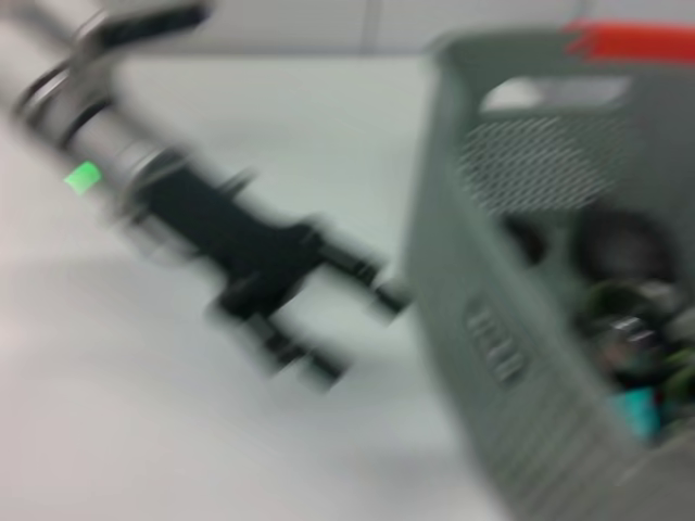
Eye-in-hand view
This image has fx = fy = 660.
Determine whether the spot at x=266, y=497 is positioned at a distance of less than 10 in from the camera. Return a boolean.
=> False
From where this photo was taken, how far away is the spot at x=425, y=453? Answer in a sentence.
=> Along the camera's viewing axis, the spot at x=425, y=453 is 17.7 in out.
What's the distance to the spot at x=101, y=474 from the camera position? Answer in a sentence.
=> The spot at x=101, y=474 appears at a camera distance of 15.7 in.
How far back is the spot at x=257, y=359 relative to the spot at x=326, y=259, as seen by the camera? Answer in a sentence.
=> Measured from the camera, the spot at x=257, y=359 sits behind the spot at x=326, y=259 by 2.7 in.
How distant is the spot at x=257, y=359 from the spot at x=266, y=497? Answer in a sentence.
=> A straight line from the spot at x=266, y=497 to the spot at x=257, y=359 would be 4.2 in long.
